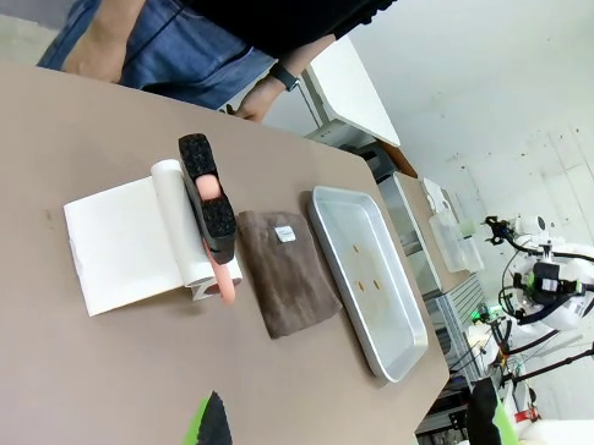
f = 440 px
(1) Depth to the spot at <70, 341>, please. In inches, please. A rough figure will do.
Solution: It's about 12 in away.
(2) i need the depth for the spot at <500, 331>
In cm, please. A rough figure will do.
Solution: Looks like 187 cm.
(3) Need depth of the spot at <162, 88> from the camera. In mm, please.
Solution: 717 mm or so.
